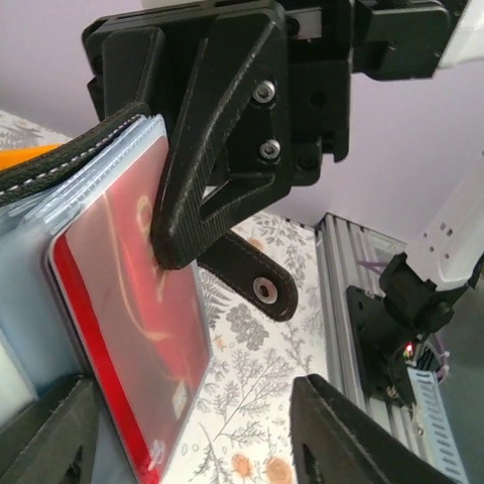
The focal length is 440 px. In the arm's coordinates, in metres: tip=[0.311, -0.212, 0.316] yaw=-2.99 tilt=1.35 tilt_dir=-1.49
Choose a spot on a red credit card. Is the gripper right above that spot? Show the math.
Red credit card: pixel (133, 301)
Where the gripper would land: (160, 460)
Error right in the image ≈ -0.017 m
Error up in the image ≈ 0.019 m
Image right, in the arm's axes = (cos(yaw), sin(yaw)) = (cos(-2.99), sin(-2.99)) = (-0.989, -0.151)
Image up, in the arm's axes = (-sin(yaw), cos(yaw)) = (0.151, -0.989)
Move = error right · image right + error up · image up = -0.017 · (-0.989, -0.151) + 0.019 · (0.151, -0.989) = (0.020, -0.016) m
New position = tip + move = (0.311, -0.212) + (0.020, -0.016) = (0.331, -0.228) m
Length of the move = √(0.020² + (-0.016)²) = 0.026 m
Lined up (within 0.02 m)? 0.026 ≥ 0.02, so no
